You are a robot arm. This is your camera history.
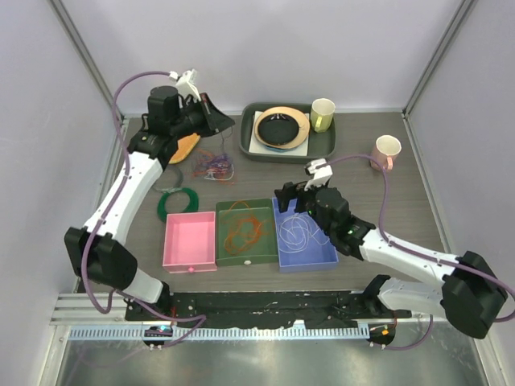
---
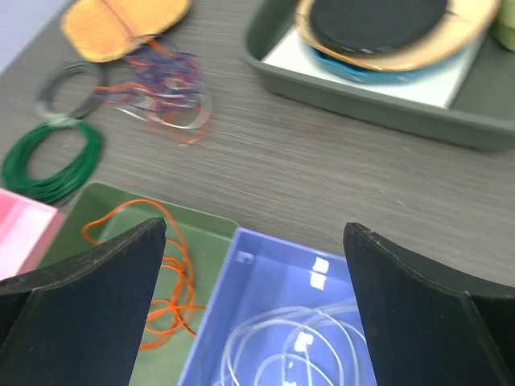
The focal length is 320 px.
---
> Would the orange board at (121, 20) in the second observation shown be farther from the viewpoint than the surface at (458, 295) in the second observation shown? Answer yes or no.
Yes.
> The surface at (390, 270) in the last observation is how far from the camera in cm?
That's 9.7 cm.
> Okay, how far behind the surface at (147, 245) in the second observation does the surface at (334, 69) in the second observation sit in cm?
Depth difference is 21.9 cm.
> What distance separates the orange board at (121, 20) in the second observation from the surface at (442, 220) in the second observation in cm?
That's roughly 57.7 cm.
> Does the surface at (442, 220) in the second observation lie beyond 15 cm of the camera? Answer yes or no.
Yes.
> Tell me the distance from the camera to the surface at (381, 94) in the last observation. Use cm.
The surface at (381, 94) in the last observation sits about 29.7 cm away.
